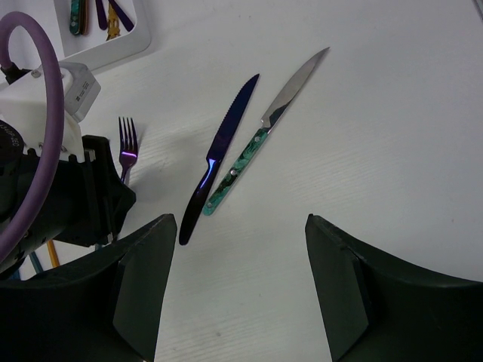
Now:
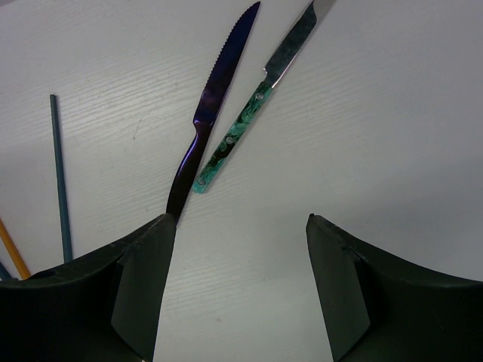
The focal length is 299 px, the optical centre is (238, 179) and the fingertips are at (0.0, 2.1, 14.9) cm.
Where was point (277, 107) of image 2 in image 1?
[272, 148]
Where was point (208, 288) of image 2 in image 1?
[211, 301]
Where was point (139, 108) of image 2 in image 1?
[167, 148]
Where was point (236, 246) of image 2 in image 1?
[237, 262]
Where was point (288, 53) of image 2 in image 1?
[279, 108]
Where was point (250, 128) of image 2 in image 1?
[250, 163]
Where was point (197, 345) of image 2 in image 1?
[197, 359]
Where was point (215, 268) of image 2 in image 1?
[218, 282]
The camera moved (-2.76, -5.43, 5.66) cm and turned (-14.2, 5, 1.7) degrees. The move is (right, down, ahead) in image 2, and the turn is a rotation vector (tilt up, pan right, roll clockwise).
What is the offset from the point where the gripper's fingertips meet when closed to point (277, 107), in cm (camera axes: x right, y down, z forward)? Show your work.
Same point in image 1: (272, 148)
Lens distortion: small
With the camera's turn undone = (272, 148) rotated by (14.2, -5, -1.7) degrees = (245, 69)
Shift in y = 69 - 107 = -38 px
Pixels from centre = 69 - 179 = -110 px
Depth = (focal length × move down - pixels from centre × move ahead) / shift = (299 × (-5.43) - (-110) × 5.66) / (-38) = (-1623.57 - (-622.6)) / (-38) = -1000.97 / (-38) = 26.3 cm
Right of the camera = (x - centre x) × depth / focal length = (277 - 238) × 26.3 / 299 = 3.4 cm
Down from the camera = (y - centre y) × depth / focal length = (107 - 179) × 26.3 / 299 = -6.3 cm
From the fingertips = (right, down, depth) - fingertips = (3.4, -6.3, 26.3) - (0.0, 2.1, 14.9) = (3.4, -8.4, 11.4) cm
Between the fingers? no
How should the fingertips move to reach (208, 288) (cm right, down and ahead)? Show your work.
Same point in image 1: (211, 301)
Lens distortion: small
With the camera's turn undone = (211, 301) rotated by (14.2, -5, -1.7) degrees = (189, 223)
Shift in y = 223 - 288 = -65 px
Pixels from centre = 223 - 179 = 44 px
Depth = (focal length × move down - pixels from centre × move ahead) / shift = (299 × (-5.43) - 44 × 5.66) / (-65) = (-1623.57 - 249.04) / (-65) = -1872.61 / (-65) = 28.8 cm
Right of the camera = (x - centre x) × depth / focal length = (208 - 238) × 28.8 / 299 = -2.9 cm
Down from the camera = (y - centre y) × depth / focal length = (288 - 179) × 28.8 / 299 = 10.5 cm
From the fingertips = (right, down, depth) - fingertips = (-2.9, 10.5, 28.8) - (0.0, 2.1, 14.9) = (-2.9, 8.4, 13.9) cm
Between the fingers? no
